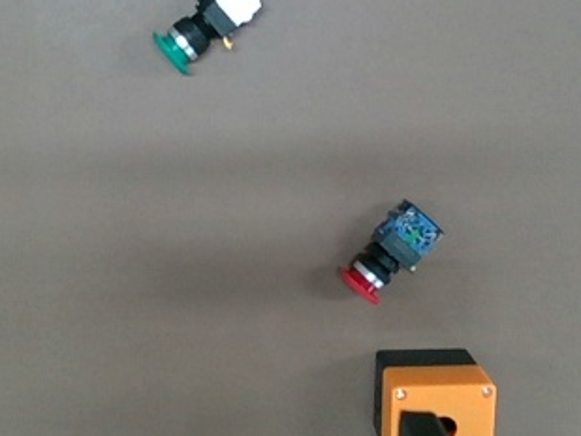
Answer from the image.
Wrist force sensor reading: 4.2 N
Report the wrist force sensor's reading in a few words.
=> 4.2 N
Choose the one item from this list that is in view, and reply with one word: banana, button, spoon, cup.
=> button
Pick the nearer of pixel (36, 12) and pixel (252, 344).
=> pixel (36, 12)
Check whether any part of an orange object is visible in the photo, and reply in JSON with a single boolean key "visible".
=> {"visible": true}
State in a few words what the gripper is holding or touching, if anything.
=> nothing that can be seen
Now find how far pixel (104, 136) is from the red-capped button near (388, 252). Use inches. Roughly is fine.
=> 9 inches
